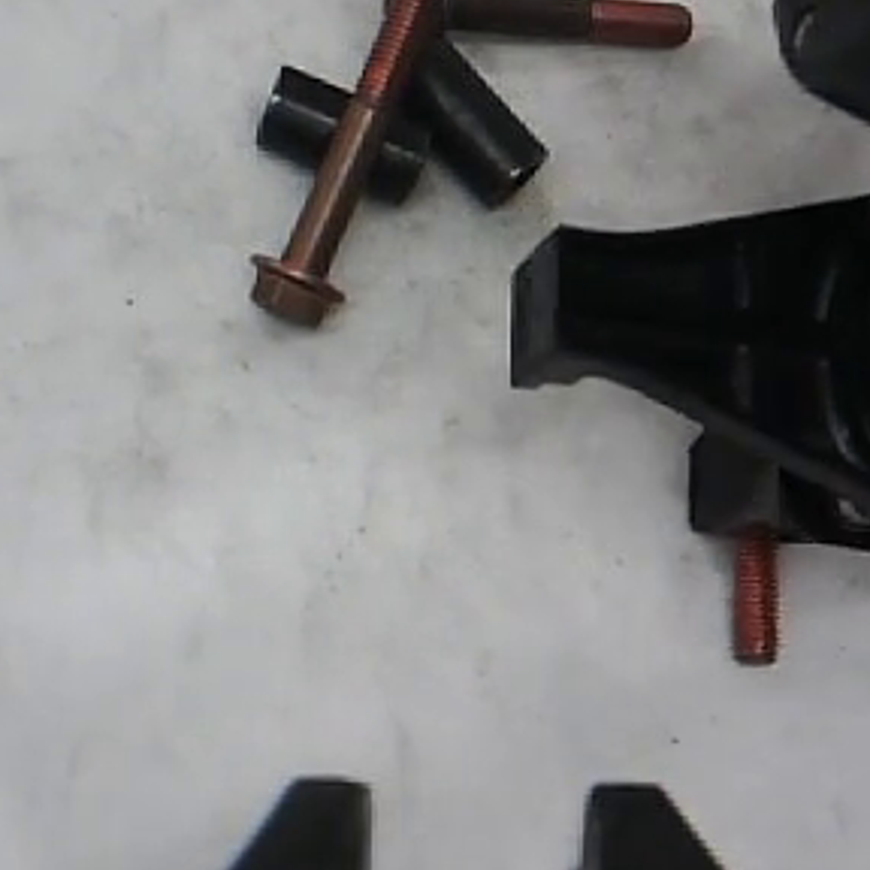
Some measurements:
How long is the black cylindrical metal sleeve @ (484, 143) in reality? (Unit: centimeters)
3.1 centimeters
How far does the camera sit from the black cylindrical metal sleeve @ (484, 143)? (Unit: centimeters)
31.3 centimeters
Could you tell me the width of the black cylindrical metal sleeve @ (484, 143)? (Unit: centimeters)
1.7 centimeters
